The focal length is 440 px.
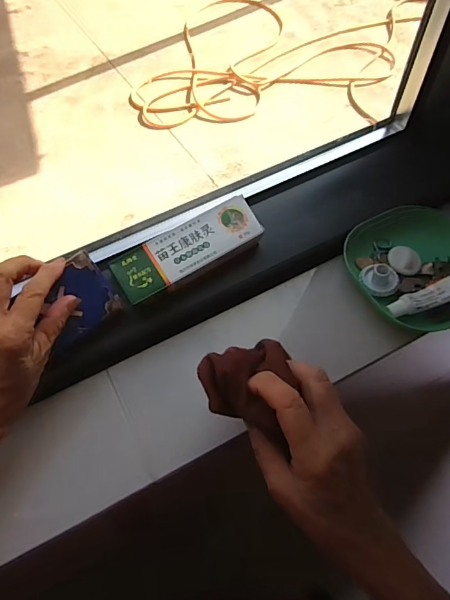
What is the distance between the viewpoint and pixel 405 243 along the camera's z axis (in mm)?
466

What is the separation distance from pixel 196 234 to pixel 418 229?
22.7cm

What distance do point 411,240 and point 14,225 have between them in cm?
202.2

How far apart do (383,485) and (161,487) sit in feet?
4.394

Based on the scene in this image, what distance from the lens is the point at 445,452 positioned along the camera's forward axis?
1.491 meters

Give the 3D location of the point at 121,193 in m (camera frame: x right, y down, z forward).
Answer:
(-0.522, -0.534, 2.116)

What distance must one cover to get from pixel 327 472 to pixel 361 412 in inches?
58.59

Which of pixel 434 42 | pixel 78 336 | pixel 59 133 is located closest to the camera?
pixel 78 336

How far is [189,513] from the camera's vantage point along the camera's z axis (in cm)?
52.3

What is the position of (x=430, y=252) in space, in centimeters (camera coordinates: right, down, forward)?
(20.2, -5.1, 45.8)

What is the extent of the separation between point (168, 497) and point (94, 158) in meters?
2.076

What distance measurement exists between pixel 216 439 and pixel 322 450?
0.115m

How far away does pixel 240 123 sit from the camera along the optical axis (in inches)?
93.41

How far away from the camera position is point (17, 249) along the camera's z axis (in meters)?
2.000

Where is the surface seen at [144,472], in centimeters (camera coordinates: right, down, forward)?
(-6.8, 13.9, 36.8)

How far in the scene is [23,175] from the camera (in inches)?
87.09

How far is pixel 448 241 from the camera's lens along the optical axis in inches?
17.80

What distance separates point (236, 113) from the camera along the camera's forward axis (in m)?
2.420

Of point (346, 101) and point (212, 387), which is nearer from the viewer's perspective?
point (212, 387)

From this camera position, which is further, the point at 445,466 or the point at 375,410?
the point at 375,410

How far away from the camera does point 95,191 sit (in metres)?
2.128

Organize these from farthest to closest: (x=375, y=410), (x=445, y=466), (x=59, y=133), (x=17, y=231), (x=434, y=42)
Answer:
(x=59, y=133)
(x=17, y=231)
(x=375, y=410)
(x=445, y=466)
(x=434, y=42)

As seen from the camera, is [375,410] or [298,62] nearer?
[375,410]
